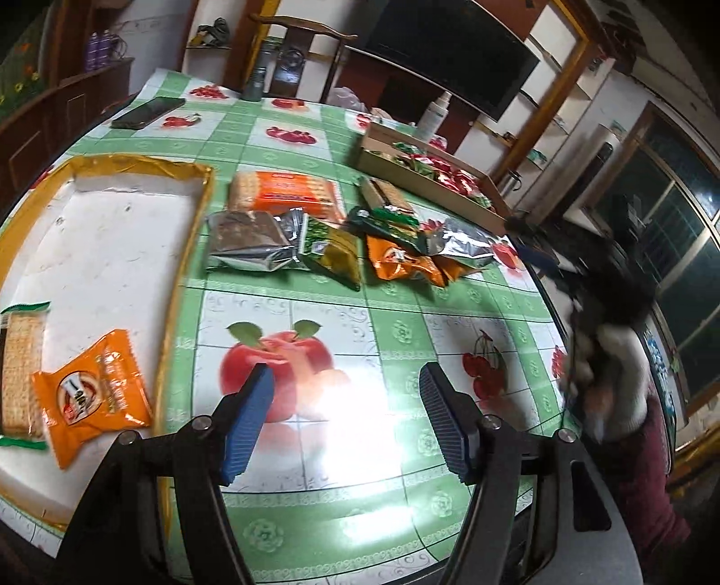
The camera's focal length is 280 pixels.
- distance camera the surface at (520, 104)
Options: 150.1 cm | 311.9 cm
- 150.1 cm
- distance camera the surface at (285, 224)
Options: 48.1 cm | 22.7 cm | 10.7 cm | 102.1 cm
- 22.7 cm
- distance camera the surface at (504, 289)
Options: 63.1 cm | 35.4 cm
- 35.4 cm
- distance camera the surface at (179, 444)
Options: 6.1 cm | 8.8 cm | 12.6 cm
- 6.1 cm
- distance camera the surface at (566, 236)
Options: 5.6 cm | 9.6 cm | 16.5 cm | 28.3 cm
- 16.5 cm
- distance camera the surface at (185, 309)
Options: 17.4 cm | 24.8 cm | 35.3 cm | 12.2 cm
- 17.4 cm
